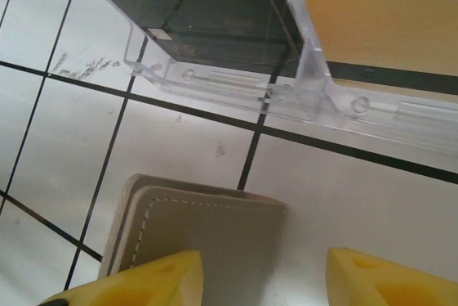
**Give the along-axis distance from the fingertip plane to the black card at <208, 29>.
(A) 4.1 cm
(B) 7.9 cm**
B

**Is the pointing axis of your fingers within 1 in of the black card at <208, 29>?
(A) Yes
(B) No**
B

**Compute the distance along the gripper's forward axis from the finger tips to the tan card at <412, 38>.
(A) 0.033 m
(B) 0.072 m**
A

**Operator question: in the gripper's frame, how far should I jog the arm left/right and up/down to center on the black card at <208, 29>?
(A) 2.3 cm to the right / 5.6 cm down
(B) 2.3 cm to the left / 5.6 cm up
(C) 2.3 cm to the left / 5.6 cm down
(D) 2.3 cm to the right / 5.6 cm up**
B

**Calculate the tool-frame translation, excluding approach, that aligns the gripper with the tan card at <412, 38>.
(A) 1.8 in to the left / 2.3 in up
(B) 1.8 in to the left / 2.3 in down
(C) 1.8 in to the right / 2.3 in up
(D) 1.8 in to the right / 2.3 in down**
C

